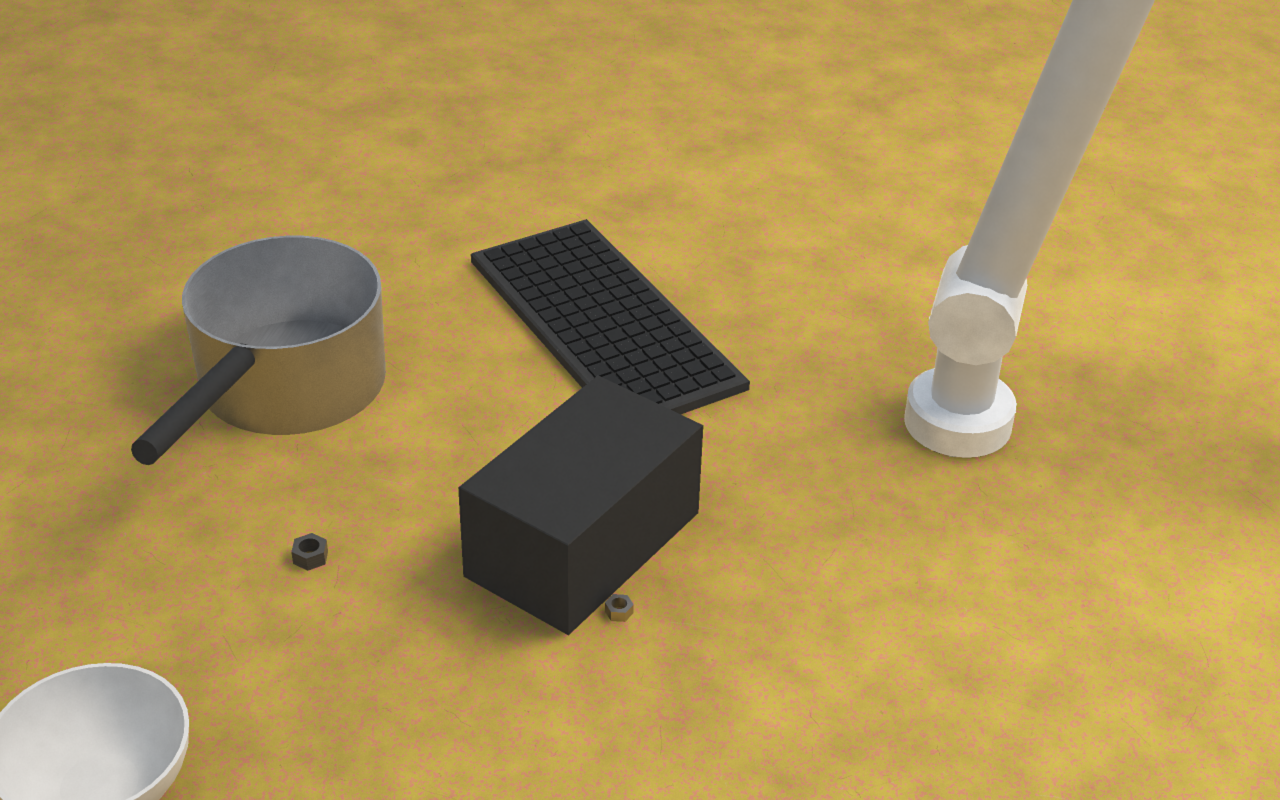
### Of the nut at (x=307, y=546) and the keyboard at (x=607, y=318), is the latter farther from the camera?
Yes

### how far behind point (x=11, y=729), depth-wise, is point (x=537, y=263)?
0.49 m

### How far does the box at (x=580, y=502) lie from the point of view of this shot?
1.32 m

